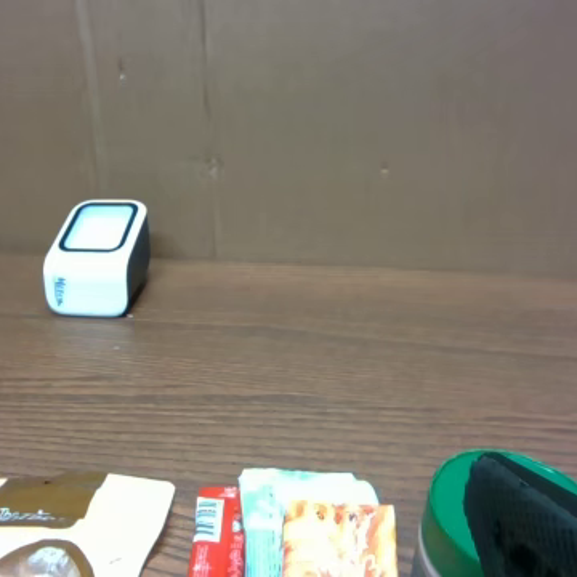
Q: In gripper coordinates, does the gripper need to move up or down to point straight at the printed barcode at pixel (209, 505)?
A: down
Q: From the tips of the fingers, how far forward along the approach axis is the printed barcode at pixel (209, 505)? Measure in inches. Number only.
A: 6.0
